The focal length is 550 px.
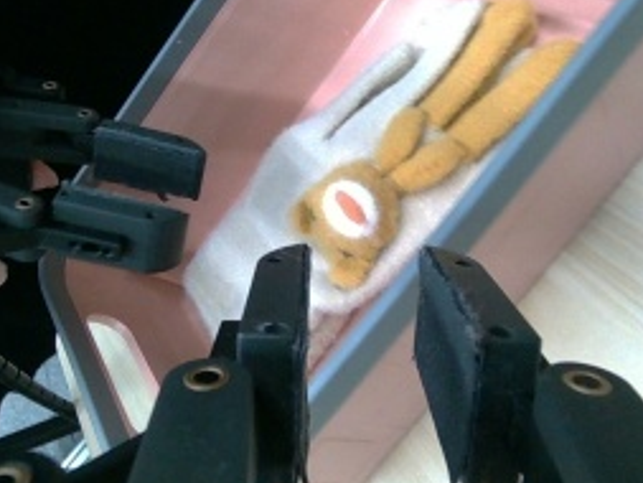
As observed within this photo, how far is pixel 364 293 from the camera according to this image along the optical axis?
222mm

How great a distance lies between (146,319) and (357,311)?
122 millimetres

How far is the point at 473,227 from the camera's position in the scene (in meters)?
0.150

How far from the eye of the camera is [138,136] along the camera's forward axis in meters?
0.202

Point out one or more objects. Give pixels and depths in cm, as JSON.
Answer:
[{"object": "gloves", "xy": [433, 97], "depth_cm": 23.7}]

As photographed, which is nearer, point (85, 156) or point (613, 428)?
point (613, 428)

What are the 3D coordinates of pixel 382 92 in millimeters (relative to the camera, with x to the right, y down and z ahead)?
(28, -68, 254)

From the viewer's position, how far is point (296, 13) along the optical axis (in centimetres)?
29.5

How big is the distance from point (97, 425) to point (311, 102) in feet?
0.692

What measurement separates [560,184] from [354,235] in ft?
0.241

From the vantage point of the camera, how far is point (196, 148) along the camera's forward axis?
8.14 inches

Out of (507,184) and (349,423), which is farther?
(349,423)

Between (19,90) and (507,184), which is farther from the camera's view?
(19,90)

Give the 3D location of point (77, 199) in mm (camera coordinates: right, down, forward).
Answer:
(-75, -13, 167)

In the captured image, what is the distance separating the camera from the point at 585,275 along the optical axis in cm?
20.9

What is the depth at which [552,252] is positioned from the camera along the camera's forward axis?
0.212 metres

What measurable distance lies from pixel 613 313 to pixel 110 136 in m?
0.193

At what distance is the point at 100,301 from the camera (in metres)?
0.280
